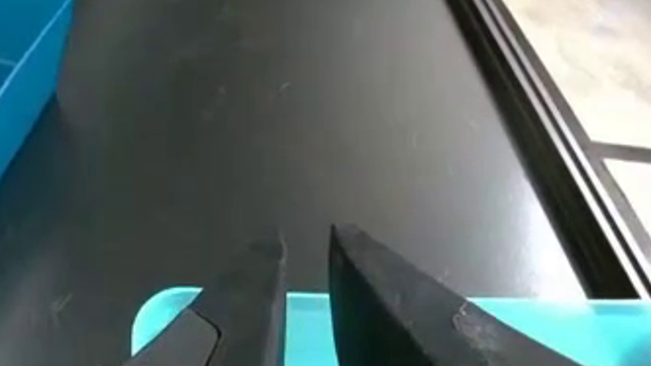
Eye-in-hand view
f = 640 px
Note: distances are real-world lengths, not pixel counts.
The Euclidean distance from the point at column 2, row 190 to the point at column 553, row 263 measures 30.2 centimeters.
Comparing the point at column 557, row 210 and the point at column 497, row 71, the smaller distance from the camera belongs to the point at column 557, row 210.
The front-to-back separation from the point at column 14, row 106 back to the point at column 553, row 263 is 11.0 centimeters.
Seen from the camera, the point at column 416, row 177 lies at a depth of 39.5 centimeters.
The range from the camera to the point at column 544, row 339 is 28.4 centimeters.
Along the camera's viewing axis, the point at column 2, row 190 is 29.5 centimeters out.
